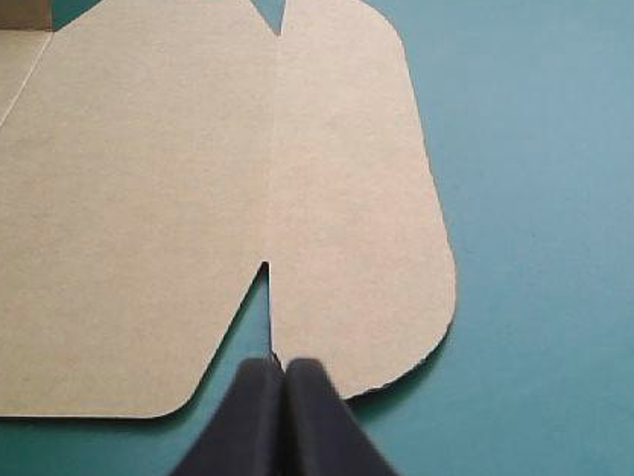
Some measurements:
1. Distance of the surface at column 75, row 361 from the lens? (Unit: centimeters)
34 centimeters.
2. what is distance of the surface at column 348, row 376 to the camera
(Unit: centimeters)
34 centimeters or so.
3. When you look at this picture and think about how far things are from the camera, which would you say is nearer, the surface at column 470, row 444 or the surface at column 29, row 35?
The surface at column 470, row 444, by the look of it.
